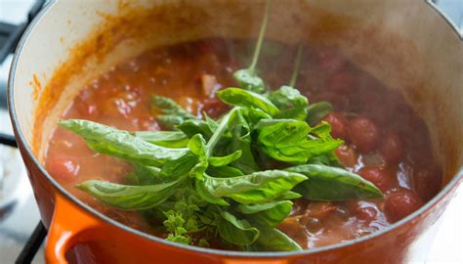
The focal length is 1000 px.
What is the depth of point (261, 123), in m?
0.58
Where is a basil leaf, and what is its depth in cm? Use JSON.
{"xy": [121, 143], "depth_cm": 55.8}
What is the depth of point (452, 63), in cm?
63.3
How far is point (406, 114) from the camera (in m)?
0.69
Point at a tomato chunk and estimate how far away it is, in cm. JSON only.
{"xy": [401, 204], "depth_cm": 60.9}
